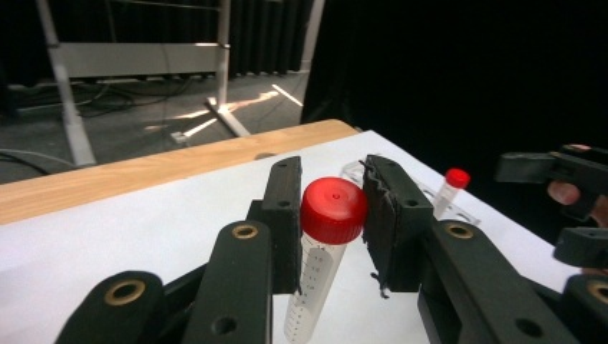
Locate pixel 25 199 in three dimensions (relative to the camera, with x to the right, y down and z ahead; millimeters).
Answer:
(-328, 32, 363)

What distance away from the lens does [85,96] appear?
5.565 feet

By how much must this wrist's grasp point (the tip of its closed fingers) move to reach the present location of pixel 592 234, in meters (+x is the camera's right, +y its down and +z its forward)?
(0.158, 0.028, 0.066)

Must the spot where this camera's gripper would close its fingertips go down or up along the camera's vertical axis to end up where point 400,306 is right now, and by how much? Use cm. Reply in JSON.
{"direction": "down", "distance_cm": 13.3}

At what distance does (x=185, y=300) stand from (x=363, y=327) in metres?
0.280

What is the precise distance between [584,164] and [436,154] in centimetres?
96.2

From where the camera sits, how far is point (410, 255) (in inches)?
2.94

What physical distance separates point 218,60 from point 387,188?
1782 mm

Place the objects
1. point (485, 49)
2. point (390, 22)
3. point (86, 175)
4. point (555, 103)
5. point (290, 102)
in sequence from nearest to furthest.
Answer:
point (86, 175) → point (555, 103) → point (485, 49) → point (390, 22) → point (290, 102)

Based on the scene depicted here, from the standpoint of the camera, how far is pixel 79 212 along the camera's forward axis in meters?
0.341

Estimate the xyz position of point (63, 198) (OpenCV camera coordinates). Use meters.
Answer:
(-0.294, 0.032, 0.377)

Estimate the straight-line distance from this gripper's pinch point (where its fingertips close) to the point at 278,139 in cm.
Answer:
49.0

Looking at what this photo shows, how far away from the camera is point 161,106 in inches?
70.10

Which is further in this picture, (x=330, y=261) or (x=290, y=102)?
(x=290, y=102)

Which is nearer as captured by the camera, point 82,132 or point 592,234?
point 592,234

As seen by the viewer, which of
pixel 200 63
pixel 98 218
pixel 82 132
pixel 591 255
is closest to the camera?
pixel 591 255

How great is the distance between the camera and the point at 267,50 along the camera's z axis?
93.94 inches

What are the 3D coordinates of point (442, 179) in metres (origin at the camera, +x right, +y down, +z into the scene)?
(0.244, 0.013, 0.548)

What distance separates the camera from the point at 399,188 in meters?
0.077

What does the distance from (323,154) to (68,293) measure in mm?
390

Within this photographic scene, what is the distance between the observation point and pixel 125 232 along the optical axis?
1.090ft

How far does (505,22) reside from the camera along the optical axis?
86.2 centimetres

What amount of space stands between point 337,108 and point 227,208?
129.3cm

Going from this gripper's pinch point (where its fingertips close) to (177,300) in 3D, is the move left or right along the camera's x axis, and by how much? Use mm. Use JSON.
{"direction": "left", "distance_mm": 34}

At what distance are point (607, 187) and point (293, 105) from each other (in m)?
1.998

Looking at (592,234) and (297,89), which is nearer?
(592,234)

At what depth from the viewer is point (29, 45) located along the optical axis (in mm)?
1587
